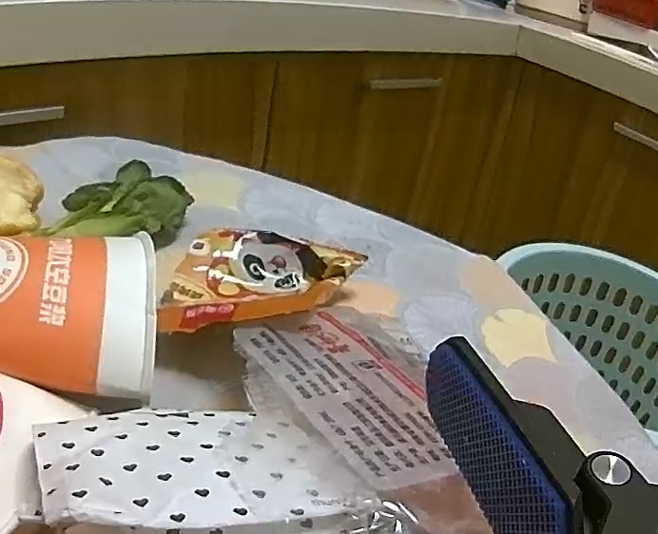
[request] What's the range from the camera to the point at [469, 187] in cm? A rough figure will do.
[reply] 93 centimeters
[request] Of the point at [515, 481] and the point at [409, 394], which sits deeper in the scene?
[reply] the point at [409, 394]
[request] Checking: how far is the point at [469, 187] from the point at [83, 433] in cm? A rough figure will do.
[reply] 86 centimeters
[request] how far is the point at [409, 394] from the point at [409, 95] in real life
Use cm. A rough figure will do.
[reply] 60 centimeters
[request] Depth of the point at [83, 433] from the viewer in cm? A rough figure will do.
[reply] 15 centimeters
